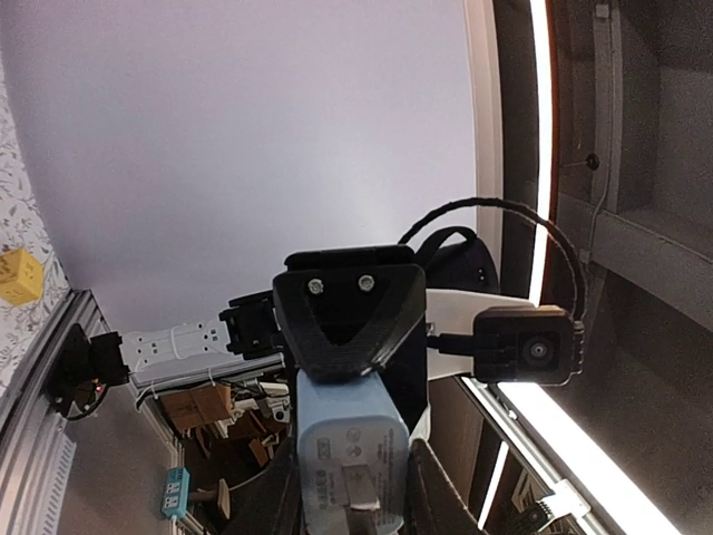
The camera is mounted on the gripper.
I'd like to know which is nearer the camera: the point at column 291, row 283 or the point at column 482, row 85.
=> the point at column 291, row 283
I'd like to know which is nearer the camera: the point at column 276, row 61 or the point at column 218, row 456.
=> the point at column 276, row 61
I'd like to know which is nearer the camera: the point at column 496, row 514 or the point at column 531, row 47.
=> the point at column 531, row 47
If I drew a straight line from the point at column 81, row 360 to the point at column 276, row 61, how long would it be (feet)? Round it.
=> I'd say 2 ft.
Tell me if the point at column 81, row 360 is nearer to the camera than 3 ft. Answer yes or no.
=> Yes
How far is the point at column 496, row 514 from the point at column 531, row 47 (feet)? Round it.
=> Approximately 15 ft.
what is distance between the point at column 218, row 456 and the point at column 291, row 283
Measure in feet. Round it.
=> It comes to 13 ft.
